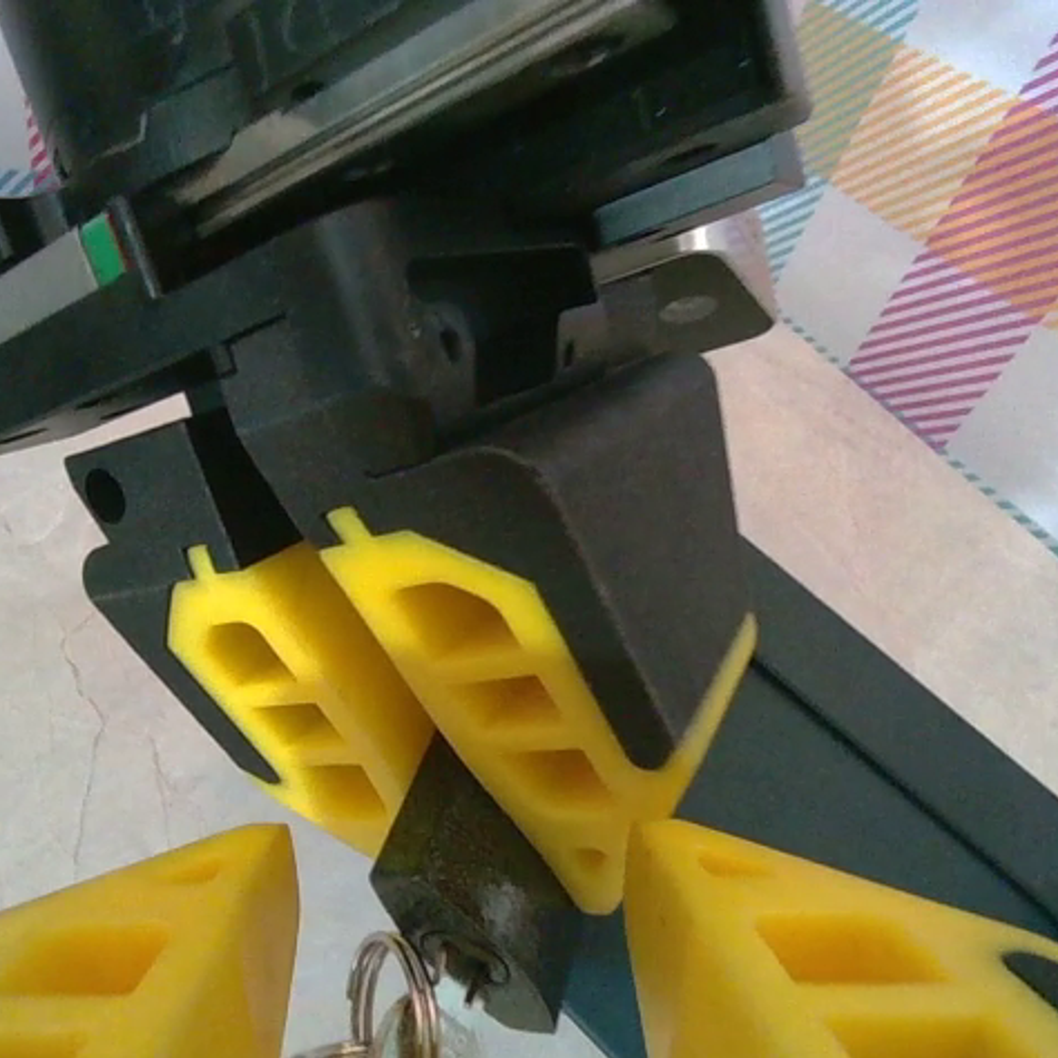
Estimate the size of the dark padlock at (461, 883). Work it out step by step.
Physical span ≈ 3.0 cm
Opposite edges: (401, 811), (562, 1003)
Span in the image = √((562 − 401)² + (1003 − 811)²) = 251 px
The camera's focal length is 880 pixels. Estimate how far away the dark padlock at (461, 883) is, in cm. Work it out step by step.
Distance from the camera = focal length × physical span / span in the image = 880 × 3.0 / 251 = 10.5 cm
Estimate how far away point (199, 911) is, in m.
0.072
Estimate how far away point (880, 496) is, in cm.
46.0
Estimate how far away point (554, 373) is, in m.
0.089
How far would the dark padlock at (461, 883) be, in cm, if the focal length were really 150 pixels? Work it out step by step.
Distance from the camera = focal length × physical span / span in the image = 150 × 3.0 / 251 = 1.8 cm
